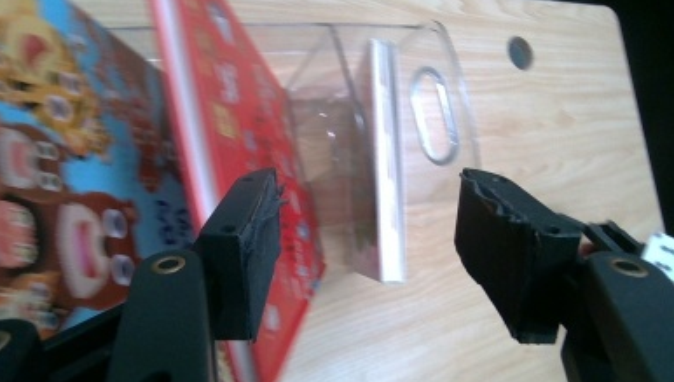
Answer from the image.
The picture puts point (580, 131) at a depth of 576 mm.
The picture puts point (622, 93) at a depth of 634 mm.
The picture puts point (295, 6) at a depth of 403 mm.
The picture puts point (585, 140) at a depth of 579 mm.
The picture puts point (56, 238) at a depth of 113 mm.
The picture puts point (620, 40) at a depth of 650 mm.
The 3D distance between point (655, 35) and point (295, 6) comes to 1348 mm.
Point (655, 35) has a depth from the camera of 1201 mm.
